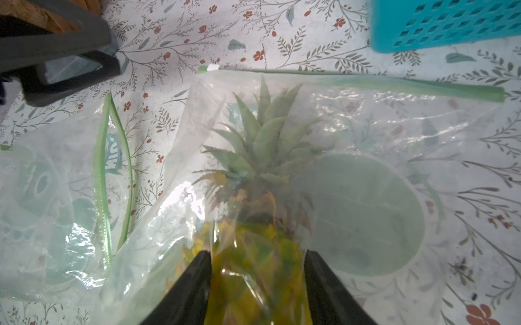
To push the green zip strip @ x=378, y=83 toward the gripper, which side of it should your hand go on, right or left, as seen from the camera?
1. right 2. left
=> 1
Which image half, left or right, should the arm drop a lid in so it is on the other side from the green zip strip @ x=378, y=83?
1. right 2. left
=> 2
